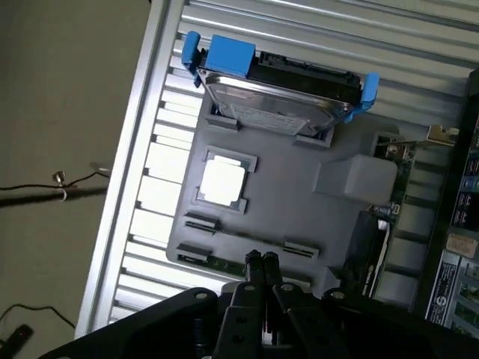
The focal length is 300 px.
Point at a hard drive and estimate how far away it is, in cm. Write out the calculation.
Location: (273, 93)
Edges: (189, 70), (361, 112)
Apparent span = sqrt((361 - 189)**2 + (112 - 70)**2) = 177 px
Actual span ~ 11.3 cm
Depth = focal length * actual span / apparent span = 300 * 11.3 / 177 = 19.2 cm
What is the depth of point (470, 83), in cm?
30.5
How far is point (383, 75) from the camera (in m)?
0.323
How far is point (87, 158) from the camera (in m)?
1.197
